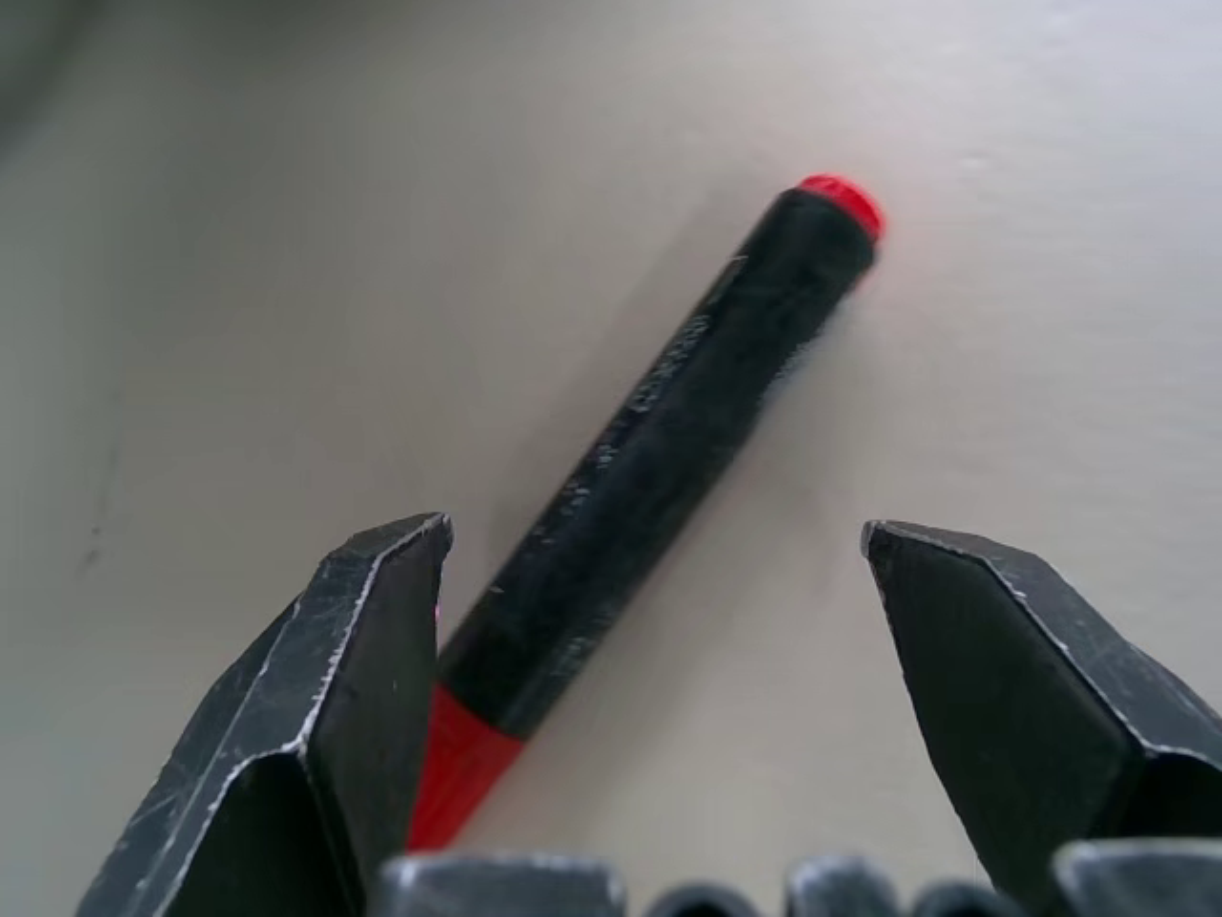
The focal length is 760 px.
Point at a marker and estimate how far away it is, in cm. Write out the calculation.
Location: (531, 631)
Endpoints: (572, 474), (669, 545)
Span in pixels = sqrt((669 - 572)^2 + (545 - 474)^2) = 120 px
Actual span: about 1.9 cm
Depth = focal length * actual span / span in pixels = 760 * 1.9 / 120 = 12.0 cm
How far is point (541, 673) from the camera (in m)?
0.115
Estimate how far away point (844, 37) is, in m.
0.133
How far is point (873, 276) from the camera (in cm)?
12.6
